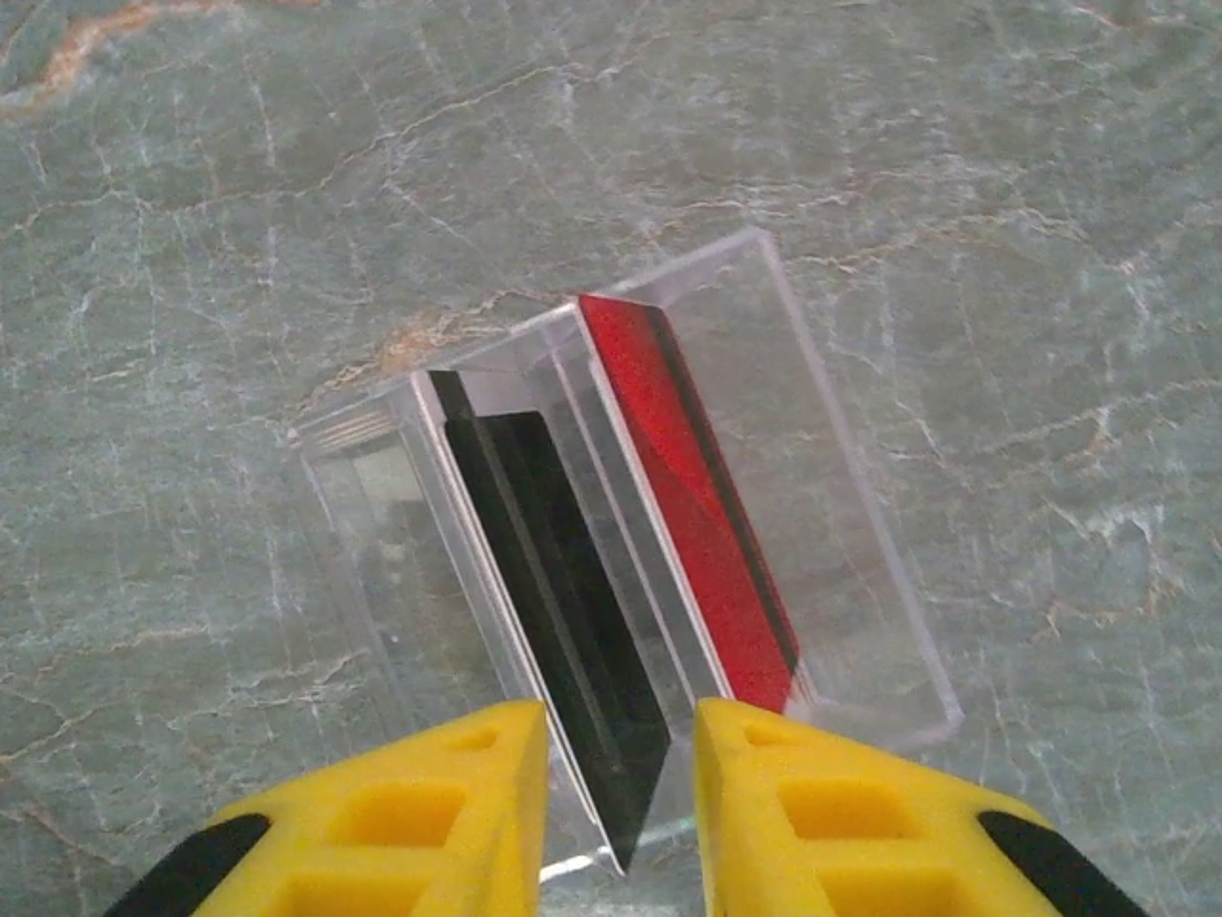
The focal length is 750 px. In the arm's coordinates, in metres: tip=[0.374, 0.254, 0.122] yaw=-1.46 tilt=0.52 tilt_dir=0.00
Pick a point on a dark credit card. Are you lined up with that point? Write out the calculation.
Dark credit card: pixel (564, 593)
Where the gripper would land: (599, 636)
Offset right in the picture ≈ -0.008 m
Offset up in the picture ≈ 0.009 m
Picture right, in the arm's axes = (cos(yaw), sin(yaw)) = (cos(-1.46), sin(-1.46)) = (0.111, -0.994)
Picture up, in the arm's axes = (-sin(yaw), cos(yaw)) = (0.994, 0.111)
Move = offset right × picture right + offset up × picture up = -0.008 × (0.111, -0.994) + 0.009 × (0.994, 0.111) = (0.008, 0.009) m
Goal = tip + move = (0.374, 0.254) + (0.008, 0.009) = (0.382, 0.263) m
Distance to move = √(0.008² + 0.009²) = 0.012 m
Lined up (within 0.02 m)? 0.012 < 0.02, so yes
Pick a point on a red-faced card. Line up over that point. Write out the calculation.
Red-faced card: pixel (688, 497)
Where the gripper would land: (599, 636)
Offset right in the picture ≈ 0.014 m
Offset up in the picture ≈ 0.030 m
Picture right, in the arm's axes = (cos(yaw), sin(yaw)) = (cos(-1.46), sin(-1.46)) = (0.111, -0.994)
Picture up, in the arm's axes = (-sin(yaw), cos(yaw)) = (0.994, 0.111)
Move = offset right × picture right + offset up × picture up = 0.014 × (0.111, -0.994) + 0.030 × (0.994, 0.111) = (0.031, -0.011) m
Goal = tip + move = (0.374, 0.254) + (0.031, -0.011) = (0.405, 0.243) m
Distance to move = √(0.031² + (-0.011)²) = 0.033 m
Lined up already (within 0.02 m)? 0.033 ≥ 0.02, so no
